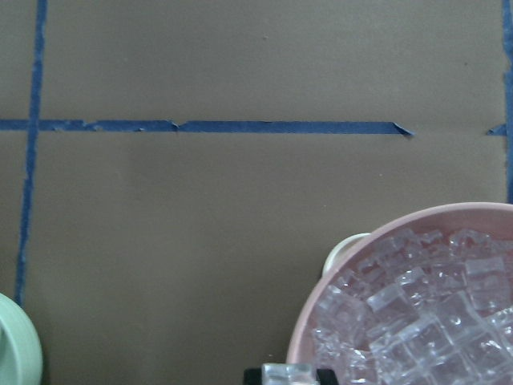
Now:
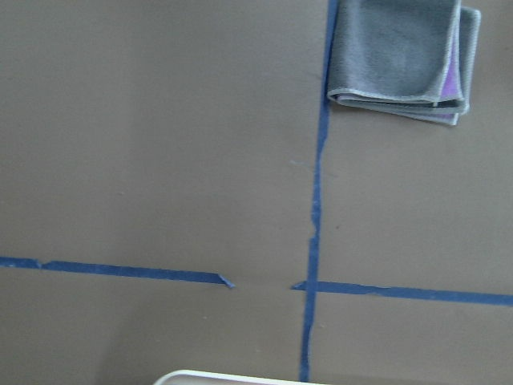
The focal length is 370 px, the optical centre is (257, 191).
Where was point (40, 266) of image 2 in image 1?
[177, 127]
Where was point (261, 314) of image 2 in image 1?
[452, 166]
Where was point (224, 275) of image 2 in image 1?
[401, 123]
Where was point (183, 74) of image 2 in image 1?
out of view
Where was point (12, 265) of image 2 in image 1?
[143, 128]
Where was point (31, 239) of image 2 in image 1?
[163, 98]
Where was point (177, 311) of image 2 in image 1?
[345, 170]
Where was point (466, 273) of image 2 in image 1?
out of view
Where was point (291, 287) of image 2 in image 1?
[487, 132]
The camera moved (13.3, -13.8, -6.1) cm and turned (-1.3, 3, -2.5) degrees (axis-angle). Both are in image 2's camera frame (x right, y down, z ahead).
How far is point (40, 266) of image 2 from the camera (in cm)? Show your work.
In image 1: (177, 127)
Lens distortion: small
Corrected for the turn = (177, 127) rotated by (1.3, -3, 2.5) degrees = (159, 114)
Parallax in y = 114 − 266 = -152 px
Pixels from centre = 114 − 191 = -77 px
Depth = (focal length × move down − pixels from centre × move ahead) / parallax = (370 × (-13.8) − (-77) × (-6.1)) / (-152) = (-5106 − 469.7) / (-152) = -5575.7 / (-152) = 36.7 cm
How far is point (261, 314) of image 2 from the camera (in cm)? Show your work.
In image 1: (452, 166)
Lens distortion: small
Corrected for the turn = (452, 166) rotated by (1.3, -3, 2.5) degrees = (429, 166)
Parallax in x = 429 − 261 = 168 px
Pixels from centre = 429 − 257 = 172 px
Depth = (focal length × move right − pixels from centre × move ahead) / parallax = (370 × 13.3 − 172 × (-6.1)) / 168 = (4921 − (-1049.2)) / 168 = 5970.2 / 168 = 35.5 cm
